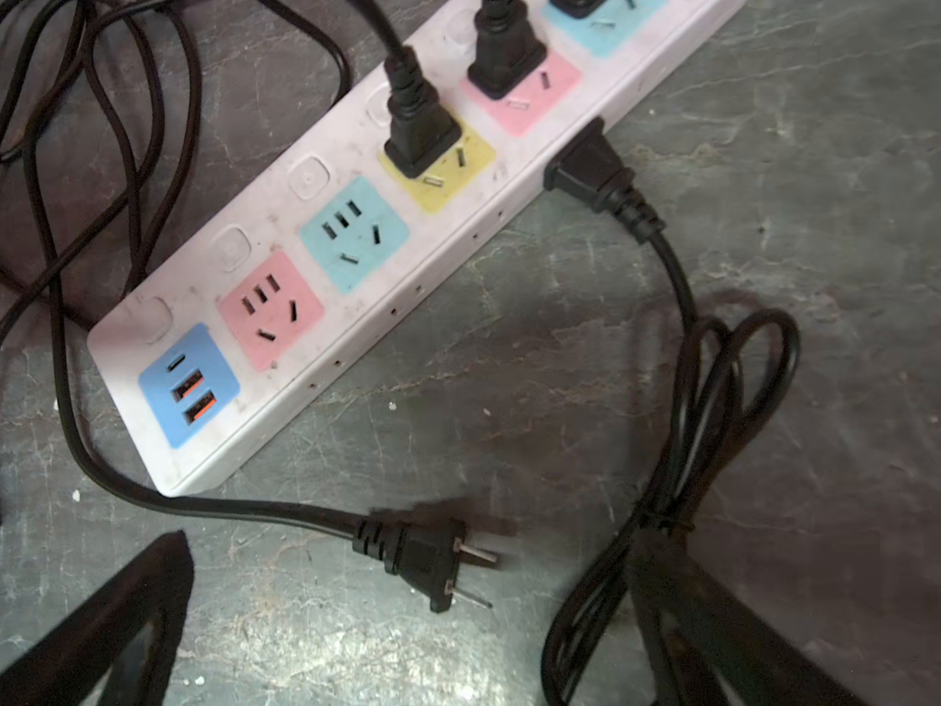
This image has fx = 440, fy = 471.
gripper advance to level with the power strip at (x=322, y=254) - 3.9 inches.
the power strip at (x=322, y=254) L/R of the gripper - Left.
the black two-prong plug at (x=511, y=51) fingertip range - 6.1 inches.
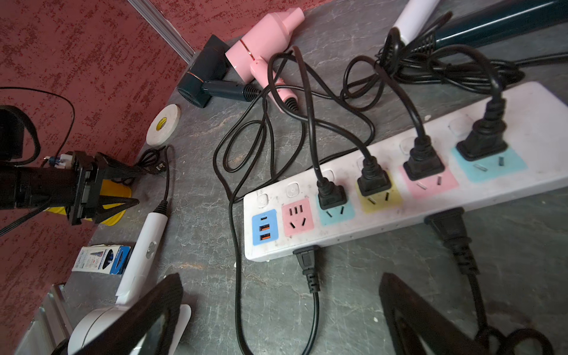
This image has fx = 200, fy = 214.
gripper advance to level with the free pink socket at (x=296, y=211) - 4.6 inches.
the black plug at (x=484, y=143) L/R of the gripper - Right.
